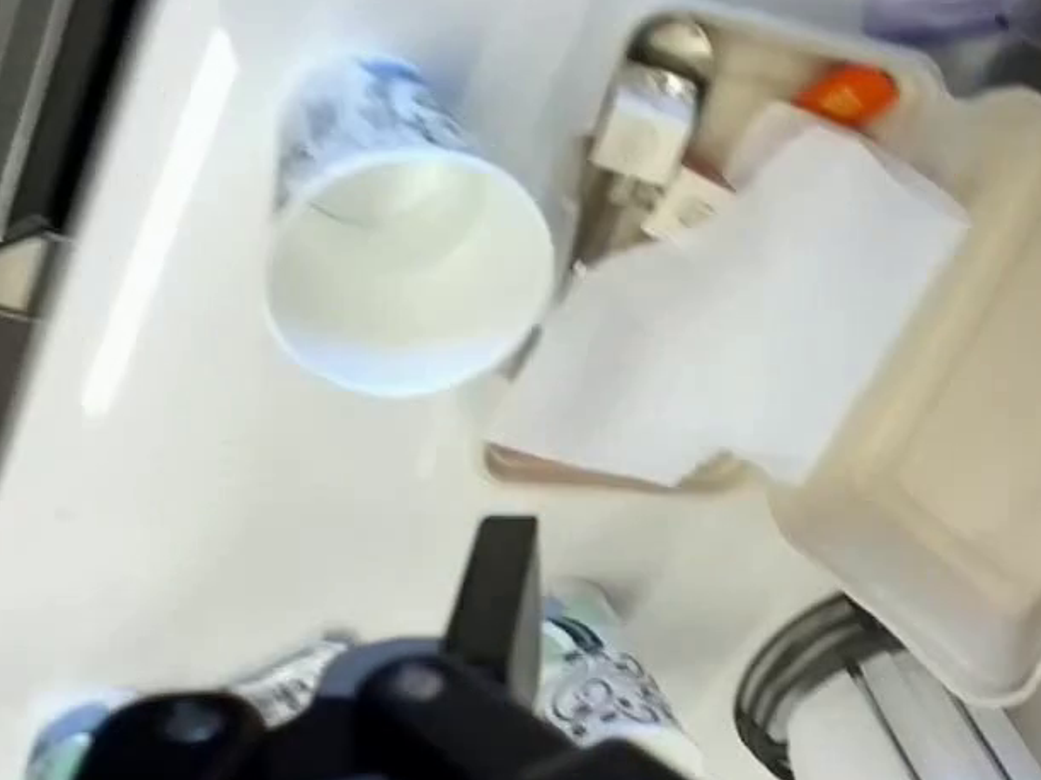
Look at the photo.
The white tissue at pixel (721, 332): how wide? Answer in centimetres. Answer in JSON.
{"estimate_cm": 11.8}
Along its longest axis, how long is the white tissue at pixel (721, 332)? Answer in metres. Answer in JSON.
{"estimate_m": 0.176}
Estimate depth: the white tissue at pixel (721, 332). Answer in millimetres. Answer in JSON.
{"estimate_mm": 534}
